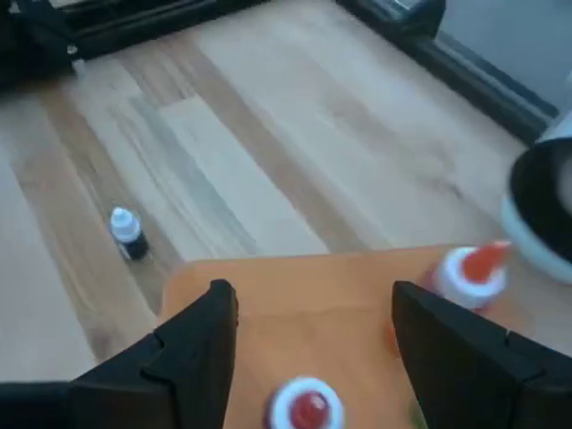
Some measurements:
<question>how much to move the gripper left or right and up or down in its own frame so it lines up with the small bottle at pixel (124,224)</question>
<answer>Left by 4.4 inches; down by 1.4 inches</answer>
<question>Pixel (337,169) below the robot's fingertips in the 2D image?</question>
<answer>No</answer>
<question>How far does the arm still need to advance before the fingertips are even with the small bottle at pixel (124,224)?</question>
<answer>Approximately 6.0 inches</answer>
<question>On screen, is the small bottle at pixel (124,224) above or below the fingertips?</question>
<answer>Above</answer>
